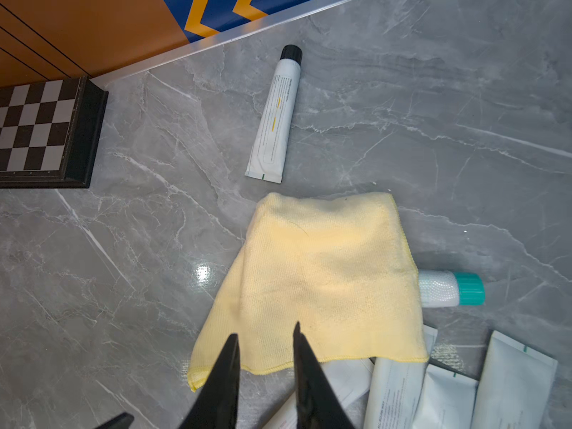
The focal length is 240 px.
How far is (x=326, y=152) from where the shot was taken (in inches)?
11.96

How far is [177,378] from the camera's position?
0.281 meters

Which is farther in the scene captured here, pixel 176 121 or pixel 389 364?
pixel 176 121

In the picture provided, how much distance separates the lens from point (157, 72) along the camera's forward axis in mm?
374

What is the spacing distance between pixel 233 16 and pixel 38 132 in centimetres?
35.2

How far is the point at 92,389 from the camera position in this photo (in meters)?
0.295

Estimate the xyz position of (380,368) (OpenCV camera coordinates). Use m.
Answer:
(0.089, 0.137, 0.241)

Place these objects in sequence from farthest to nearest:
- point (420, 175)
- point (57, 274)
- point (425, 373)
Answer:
point (57, 274), point (420, 175), point (425, 373)

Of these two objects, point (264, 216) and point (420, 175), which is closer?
point (264, 216)

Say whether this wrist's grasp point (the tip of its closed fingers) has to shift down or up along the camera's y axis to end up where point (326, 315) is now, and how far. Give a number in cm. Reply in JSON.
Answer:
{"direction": "down", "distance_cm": 4.5}

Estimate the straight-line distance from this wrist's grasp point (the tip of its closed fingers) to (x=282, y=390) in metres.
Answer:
0.211

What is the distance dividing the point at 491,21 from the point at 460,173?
180 millimetres

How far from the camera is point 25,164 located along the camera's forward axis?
335 mm

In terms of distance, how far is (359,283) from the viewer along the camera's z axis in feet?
0.797

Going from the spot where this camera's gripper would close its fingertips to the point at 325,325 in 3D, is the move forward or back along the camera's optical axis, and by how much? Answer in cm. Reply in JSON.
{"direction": "forward", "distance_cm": 15.2}

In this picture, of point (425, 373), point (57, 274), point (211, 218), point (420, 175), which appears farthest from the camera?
point (57, 274)

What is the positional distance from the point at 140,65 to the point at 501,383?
596 millimetres

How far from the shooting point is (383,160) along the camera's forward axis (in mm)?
290

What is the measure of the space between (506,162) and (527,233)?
0.070 metres

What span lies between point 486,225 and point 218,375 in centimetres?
29.5

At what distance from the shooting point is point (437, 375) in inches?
9.27

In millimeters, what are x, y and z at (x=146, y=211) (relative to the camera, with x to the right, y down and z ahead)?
(-201, -4, 329)

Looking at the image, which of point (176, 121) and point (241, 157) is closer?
point (241, 157)

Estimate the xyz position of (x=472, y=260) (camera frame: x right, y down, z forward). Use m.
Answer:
(0.185, 0.042, 0.259)

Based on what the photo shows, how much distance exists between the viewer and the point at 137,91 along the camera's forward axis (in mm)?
373

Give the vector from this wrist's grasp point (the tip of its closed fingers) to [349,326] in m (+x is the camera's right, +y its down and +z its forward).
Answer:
(0.069, 0.054, 0.149)

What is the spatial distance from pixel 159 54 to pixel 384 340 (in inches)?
19.50
